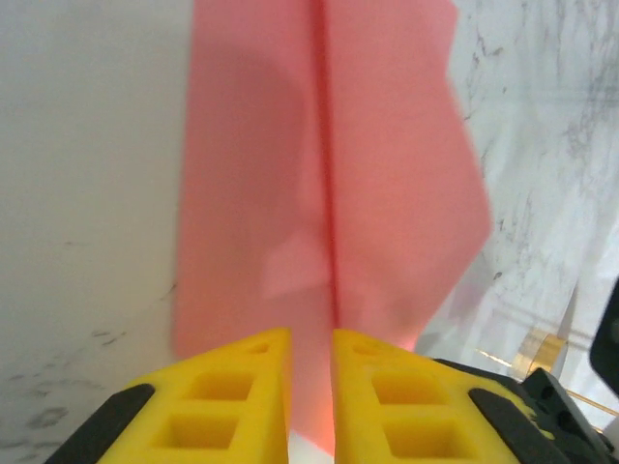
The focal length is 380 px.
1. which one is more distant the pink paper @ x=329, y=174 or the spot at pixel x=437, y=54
spot at pixel x=437, y=54
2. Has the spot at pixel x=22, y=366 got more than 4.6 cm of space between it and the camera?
Yes.
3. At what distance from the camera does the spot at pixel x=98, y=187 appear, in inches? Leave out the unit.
2.6
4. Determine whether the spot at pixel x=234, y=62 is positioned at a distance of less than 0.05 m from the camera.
No.
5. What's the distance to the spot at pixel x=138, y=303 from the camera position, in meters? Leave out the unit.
0.077
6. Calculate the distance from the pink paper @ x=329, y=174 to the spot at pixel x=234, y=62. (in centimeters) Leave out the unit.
4.2
